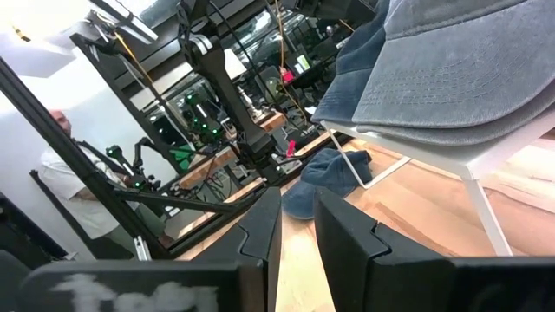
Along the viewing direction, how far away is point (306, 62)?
4428 millimeters
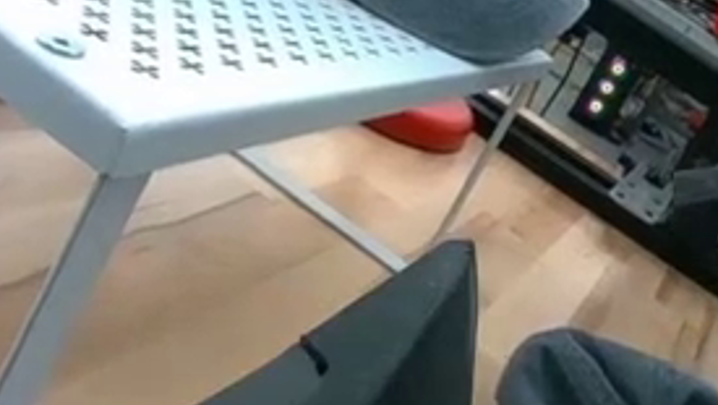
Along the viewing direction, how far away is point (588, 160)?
818 millimeters
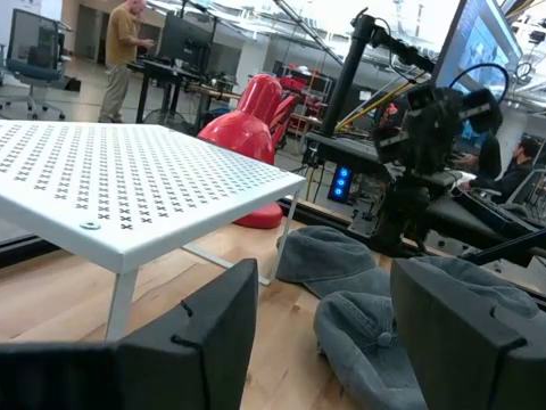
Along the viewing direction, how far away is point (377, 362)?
359 millimeters
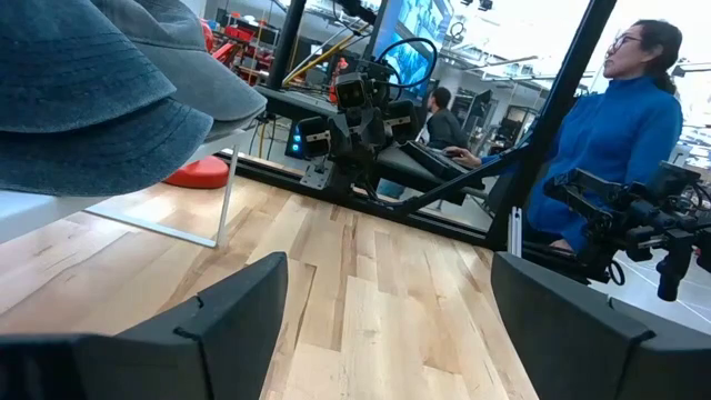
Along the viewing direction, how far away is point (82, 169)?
179 millimeters
